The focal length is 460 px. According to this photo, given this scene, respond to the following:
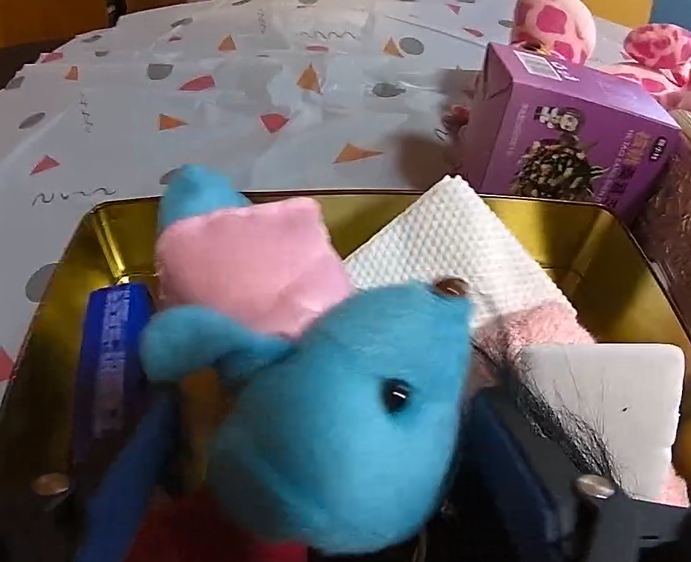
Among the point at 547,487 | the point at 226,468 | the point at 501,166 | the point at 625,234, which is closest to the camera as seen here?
the point at 547,487

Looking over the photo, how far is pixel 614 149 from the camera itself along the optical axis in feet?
0.72

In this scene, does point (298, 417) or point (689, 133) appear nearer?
point (298, 417)

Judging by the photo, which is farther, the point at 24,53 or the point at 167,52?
the point at 24,53

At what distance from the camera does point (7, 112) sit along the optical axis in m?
0.37

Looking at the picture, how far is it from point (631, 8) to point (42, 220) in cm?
105.5

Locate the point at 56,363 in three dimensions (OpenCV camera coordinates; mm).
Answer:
(-120, 36, 161)

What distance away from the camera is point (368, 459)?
0.279 ft

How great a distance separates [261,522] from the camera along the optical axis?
8.9 cm

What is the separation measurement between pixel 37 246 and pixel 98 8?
987 millimetres

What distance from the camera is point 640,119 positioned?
20.4 cm

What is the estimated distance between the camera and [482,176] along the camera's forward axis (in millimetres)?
248

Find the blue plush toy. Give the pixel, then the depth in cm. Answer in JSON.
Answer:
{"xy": [348, 416], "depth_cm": 8.6}

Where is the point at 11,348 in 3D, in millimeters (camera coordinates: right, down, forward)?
(-180, 38, 196)

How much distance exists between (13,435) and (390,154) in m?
0.29

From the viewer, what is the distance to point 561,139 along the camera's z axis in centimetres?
22.0

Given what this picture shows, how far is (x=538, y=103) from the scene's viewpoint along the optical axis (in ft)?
0.68

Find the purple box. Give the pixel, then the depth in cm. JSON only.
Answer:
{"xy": [571, 135], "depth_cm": 21.7}

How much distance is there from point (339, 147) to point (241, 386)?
0.25m

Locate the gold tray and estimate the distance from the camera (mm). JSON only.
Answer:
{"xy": [625, 290], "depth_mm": 210}
